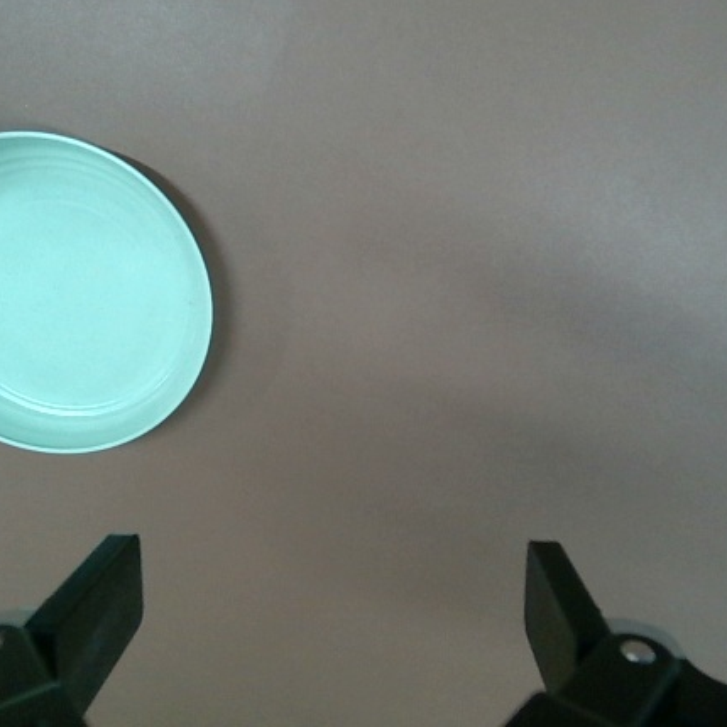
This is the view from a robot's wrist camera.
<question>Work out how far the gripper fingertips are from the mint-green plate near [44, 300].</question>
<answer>32.9 cm</answer>
